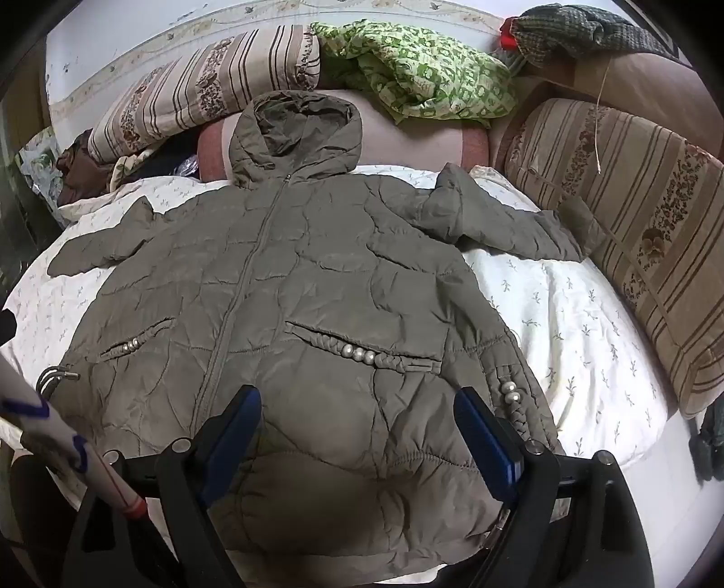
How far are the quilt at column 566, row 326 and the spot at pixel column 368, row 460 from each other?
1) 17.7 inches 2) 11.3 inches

2)

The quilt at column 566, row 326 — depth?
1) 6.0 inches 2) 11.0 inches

2)

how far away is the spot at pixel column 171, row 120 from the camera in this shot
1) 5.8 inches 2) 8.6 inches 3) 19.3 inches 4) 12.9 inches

3)

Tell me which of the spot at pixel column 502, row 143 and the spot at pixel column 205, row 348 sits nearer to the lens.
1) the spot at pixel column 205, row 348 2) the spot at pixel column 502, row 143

1)

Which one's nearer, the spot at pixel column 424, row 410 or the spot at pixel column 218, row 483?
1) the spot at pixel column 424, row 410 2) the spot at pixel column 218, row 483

2)

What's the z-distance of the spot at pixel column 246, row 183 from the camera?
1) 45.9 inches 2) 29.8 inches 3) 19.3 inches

3)

